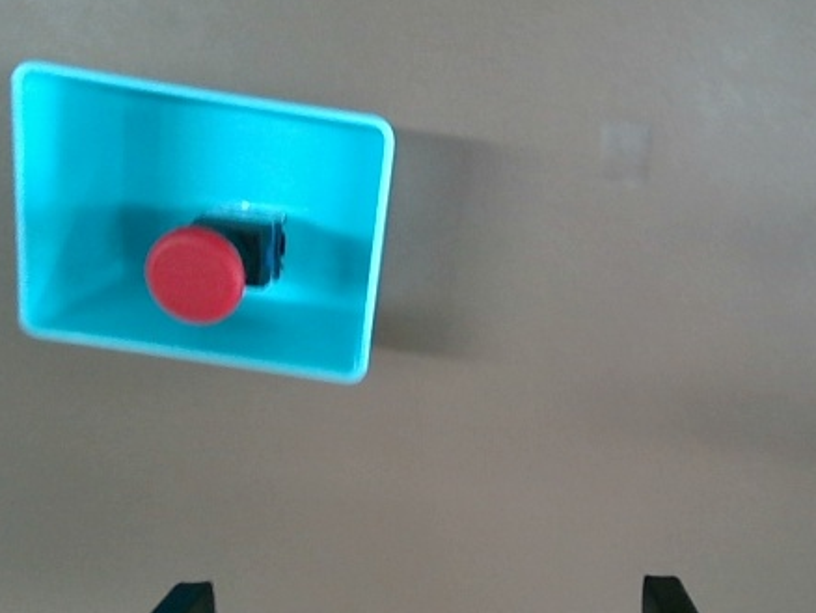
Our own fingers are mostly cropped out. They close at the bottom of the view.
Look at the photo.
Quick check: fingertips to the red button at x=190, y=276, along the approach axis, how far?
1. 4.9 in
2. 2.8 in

1

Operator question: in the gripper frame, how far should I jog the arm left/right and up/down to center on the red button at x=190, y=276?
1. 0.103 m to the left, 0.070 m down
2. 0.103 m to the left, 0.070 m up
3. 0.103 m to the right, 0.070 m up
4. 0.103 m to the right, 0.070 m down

2

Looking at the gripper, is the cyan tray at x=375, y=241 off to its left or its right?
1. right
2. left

2

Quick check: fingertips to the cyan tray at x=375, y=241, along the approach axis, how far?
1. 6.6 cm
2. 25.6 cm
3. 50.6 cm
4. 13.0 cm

4

